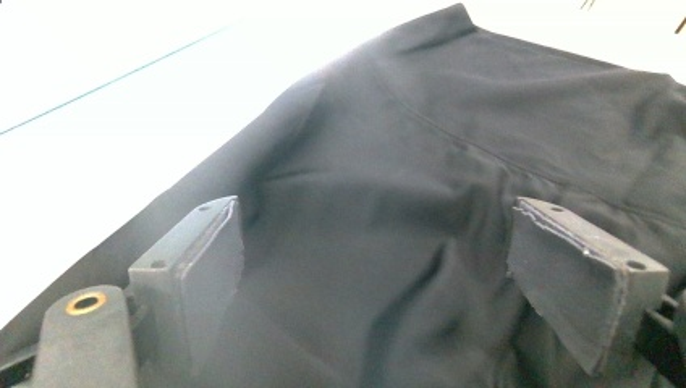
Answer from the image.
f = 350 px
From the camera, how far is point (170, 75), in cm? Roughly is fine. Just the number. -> 27
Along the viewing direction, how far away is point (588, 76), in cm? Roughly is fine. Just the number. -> 24
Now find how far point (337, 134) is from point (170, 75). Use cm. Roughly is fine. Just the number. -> 15
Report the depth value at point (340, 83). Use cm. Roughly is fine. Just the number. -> 25
